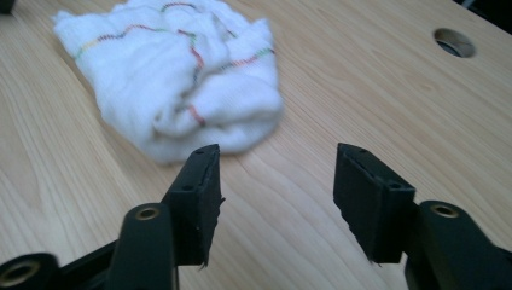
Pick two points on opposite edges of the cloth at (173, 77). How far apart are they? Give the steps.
True size ~ 13.4 cm
Endpoints: (93, 90), (275, 62)
Apparent size = sqrt((275 - 93)**2 + (90 - 62)**2) = 184 px
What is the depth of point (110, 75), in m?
0.168
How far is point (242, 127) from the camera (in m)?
0.180
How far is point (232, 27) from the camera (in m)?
0.229
